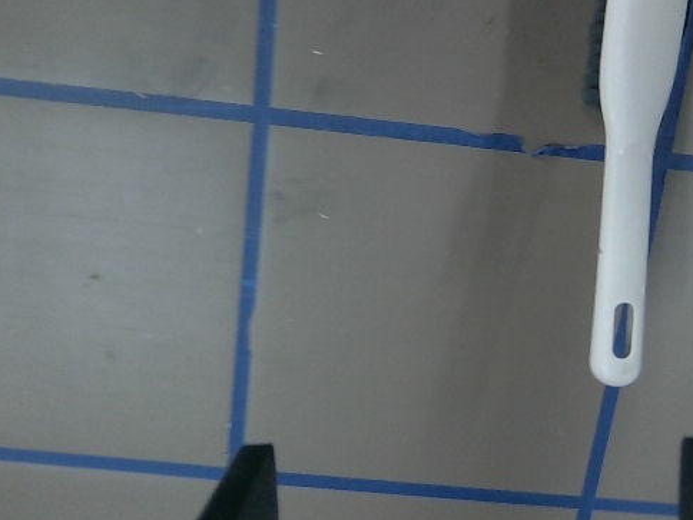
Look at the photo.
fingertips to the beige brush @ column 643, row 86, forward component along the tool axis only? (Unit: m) 0.190 m
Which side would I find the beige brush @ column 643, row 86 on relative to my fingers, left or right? Right
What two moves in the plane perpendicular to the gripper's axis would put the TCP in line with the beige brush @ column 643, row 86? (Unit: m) Right 0.097 m / up 0.105 m
